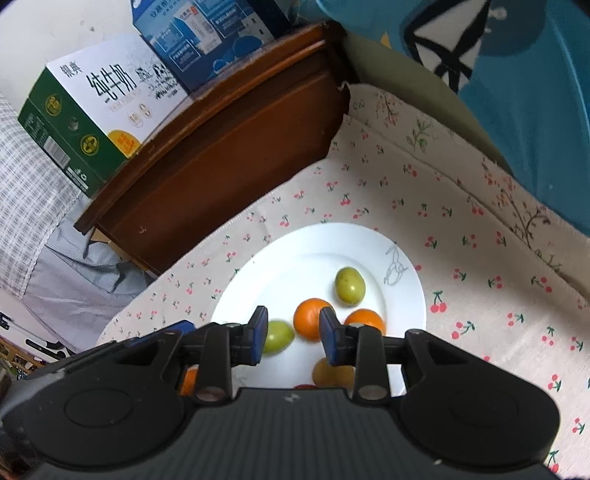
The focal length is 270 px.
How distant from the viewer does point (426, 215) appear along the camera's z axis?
22.3cm

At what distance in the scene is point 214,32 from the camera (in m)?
0.376

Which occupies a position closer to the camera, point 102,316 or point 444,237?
point 444,237

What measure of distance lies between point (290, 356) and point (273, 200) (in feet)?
0.682

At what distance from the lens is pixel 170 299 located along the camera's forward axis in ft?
1.170

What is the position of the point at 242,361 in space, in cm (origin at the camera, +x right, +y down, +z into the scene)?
(-1.9, 4.3, 9.7)

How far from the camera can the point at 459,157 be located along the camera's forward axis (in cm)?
16.1

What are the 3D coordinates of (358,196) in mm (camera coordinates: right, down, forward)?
(73, -57, 289)

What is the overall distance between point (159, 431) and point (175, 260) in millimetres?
456

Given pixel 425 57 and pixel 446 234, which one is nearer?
pixel 425 57

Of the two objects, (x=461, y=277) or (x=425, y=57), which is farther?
(x=461, y=277)

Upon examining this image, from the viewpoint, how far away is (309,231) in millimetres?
274

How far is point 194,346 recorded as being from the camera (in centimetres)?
8.7

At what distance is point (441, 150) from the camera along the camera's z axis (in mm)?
178

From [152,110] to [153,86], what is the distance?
7.2 cm

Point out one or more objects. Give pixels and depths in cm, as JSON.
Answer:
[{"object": "yellowish fruit", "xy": [330, 373], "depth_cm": 16.5}, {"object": "blue carton", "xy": [207, 33], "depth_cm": 37.9}, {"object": "white plate", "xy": [313, 244], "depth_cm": 26.6}, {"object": "green carton", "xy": [85, 122], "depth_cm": 25.2}, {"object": "orange", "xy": [309, 318], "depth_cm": 20.4}]

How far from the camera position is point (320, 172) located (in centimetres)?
33.8

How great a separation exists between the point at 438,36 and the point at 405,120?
10.5 centimetres
